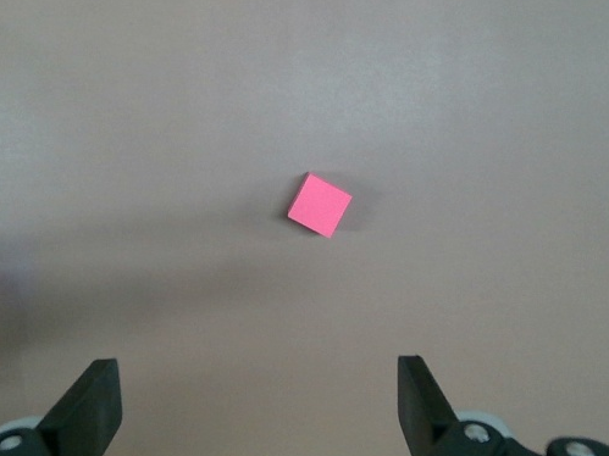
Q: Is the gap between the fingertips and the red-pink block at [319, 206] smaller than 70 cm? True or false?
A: True
